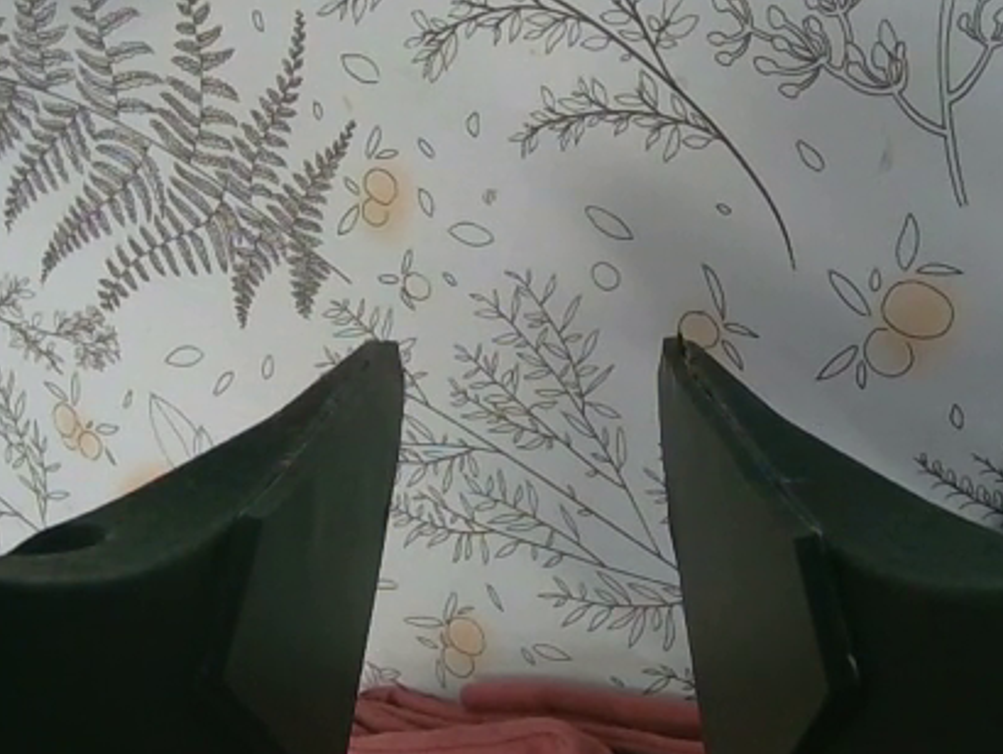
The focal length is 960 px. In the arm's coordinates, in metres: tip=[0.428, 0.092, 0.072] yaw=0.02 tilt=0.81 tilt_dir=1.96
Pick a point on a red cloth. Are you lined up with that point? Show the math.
Red cloth: at (505, 752)
Going straight down, the gripper lands at: (627, 297)
Gap right in the picture: about -0.020 m
Gap up in the picture: about -0.097 m
Picture right, in the arm's axes = (cos(yaw), sin(yaw)) = (cos(0.02), sin(0.02)) = (1.000, 0.020)
Picture up, in the arm's axes = (-sin(yaw), cos(yaw)) = (-0.020, 1.000)
Move = gap right * picture right + gap up * picture up = -0.020 * (1.000, 0.020) + (-0.097) * (-0.020, 1.000) = (-0.018, -0.097) m
New position = tip + move = (0.428, 0.092) + (-0.018, -0.097) = (0.410, -0.005) m
Distance to move = sqrt((-0.018)^2 + (-0.097)^2) = 0.099 m
Lined up (within 0.02 m)? 0.099 >= 0.02, so no
